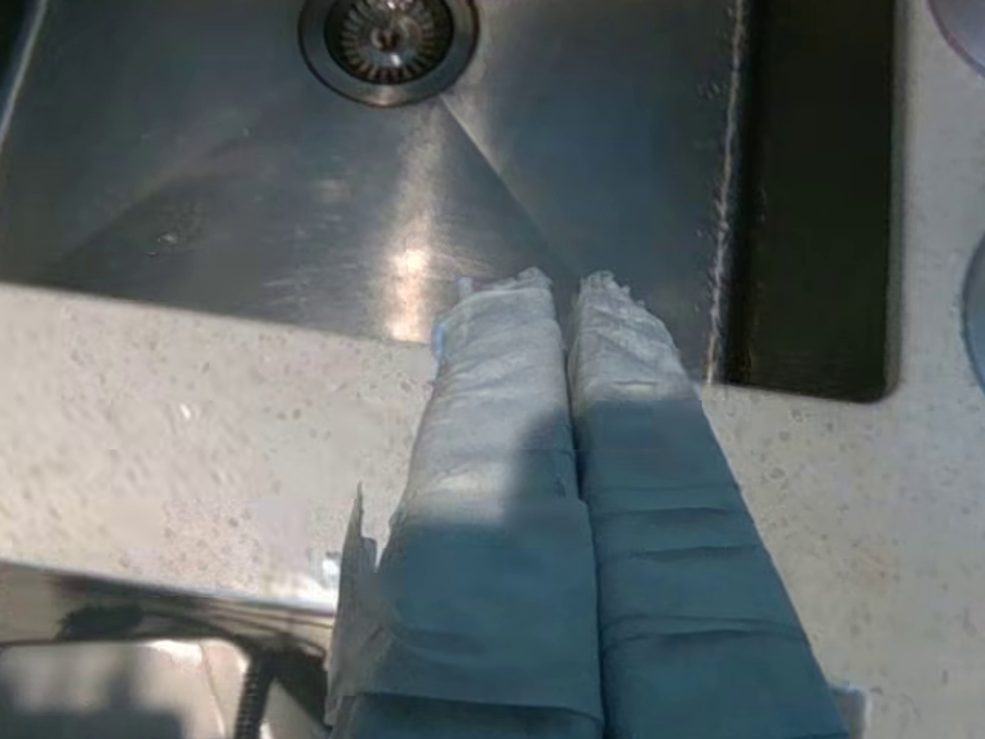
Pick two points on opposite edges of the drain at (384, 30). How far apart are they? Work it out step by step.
Physical span ≈ 11.5 cm
Opposite edges: (300, 30), (474, 30)
Apparent span = 474 - 300 = 174 px
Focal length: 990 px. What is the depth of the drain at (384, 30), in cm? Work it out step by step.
Depth = focal length * physical span / apparent span = 990 * 11.5 / 174 = 65.4 cm
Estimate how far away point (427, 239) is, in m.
0.614
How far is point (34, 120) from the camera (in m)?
0.640
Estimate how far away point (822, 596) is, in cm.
33.4
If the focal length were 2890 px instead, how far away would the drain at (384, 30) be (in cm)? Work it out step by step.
Depth = focal length * physical span / apparent span = 2890 * 11.5 / 174 = 191.0 cm
